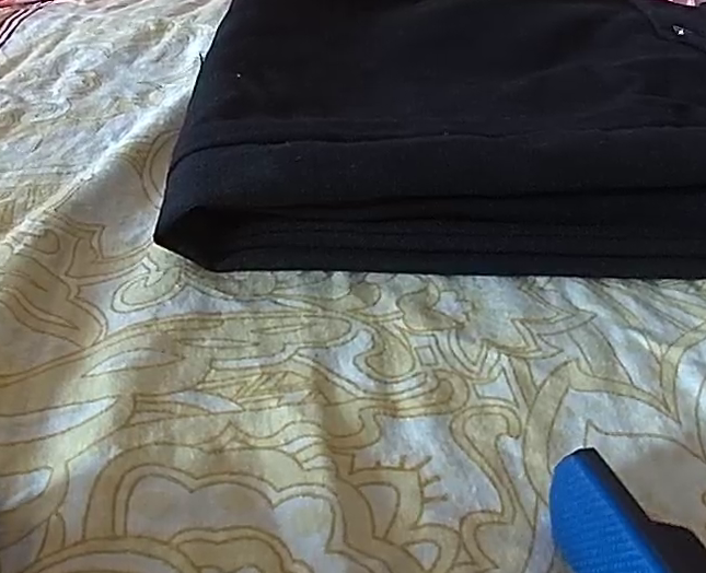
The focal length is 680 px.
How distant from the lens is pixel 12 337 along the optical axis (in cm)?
14.3

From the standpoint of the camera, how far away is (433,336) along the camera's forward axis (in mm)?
157

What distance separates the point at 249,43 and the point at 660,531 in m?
0.21

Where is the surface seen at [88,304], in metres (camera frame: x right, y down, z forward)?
(-0.066, 0.005, 0.158)

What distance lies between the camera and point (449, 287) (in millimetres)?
172

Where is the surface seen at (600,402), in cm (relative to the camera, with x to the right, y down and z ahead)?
(5.5, 2.6, 14.2)

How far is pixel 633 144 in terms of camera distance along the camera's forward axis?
17.7 centimetres

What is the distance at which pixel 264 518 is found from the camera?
114 mm

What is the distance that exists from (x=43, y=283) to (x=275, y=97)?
0.09m

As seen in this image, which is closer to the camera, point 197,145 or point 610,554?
point 610,554

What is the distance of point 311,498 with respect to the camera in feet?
0.39

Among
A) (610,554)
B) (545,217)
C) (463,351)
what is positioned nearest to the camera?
(610,554)

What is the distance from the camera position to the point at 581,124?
0.632 feet

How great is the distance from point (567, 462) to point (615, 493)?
15 mm

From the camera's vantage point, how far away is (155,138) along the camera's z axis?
8.97 inches

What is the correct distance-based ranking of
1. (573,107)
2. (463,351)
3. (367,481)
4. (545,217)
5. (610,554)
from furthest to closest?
(573,107) → (545,217) → (463,351) → (367,481) → (610,554)

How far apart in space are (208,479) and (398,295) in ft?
0.23

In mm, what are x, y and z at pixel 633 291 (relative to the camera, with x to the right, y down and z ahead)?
(78, 2, 176)

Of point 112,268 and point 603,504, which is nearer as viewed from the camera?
point 603,504

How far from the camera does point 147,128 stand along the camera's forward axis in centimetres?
23.0

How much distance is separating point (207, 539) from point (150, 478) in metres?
0.02

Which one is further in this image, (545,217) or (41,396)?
(545,217)

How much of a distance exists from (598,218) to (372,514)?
10.6 centimetres
